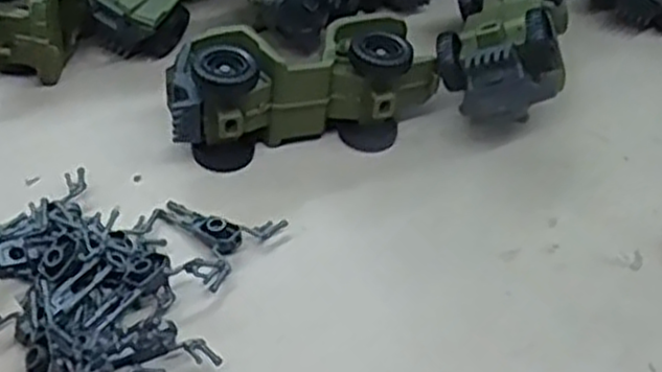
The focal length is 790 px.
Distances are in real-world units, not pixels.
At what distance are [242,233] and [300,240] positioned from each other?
0.04 metres

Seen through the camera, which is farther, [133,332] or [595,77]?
[595,77]

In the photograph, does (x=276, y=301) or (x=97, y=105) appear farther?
(x=97, y=105)

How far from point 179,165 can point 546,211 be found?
0.26 meters

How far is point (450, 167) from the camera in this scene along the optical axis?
0.60 metres

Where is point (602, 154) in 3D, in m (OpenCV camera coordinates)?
(0.210, -0.025, 0.621)

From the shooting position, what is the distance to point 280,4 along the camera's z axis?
637 millimetres

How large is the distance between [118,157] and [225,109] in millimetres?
91

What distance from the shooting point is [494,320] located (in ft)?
1.58

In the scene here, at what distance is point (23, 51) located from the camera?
596mm

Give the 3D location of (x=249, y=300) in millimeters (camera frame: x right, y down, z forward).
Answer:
(-50, 70, 478)

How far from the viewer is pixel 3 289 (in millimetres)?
448

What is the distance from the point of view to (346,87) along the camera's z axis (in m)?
0.57

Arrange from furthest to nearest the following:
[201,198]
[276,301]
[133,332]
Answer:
[201,198] > [276,301] > [133,332]

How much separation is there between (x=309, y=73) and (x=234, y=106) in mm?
57

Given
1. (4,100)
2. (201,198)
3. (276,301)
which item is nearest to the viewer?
(276,301)

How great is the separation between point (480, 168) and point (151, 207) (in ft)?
0.80

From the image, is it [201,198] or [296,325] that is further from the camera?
[201,198]

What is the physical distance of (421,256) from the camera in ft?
1.68

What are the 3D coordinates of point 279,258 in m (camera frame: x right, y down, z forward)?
(-0.033, 0.046, 0.503)

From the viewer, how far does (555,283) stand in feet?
1.67

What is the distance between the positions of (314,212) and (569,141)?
8.91 inches

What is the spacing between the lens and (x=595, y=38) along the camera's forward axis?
737 millimetres
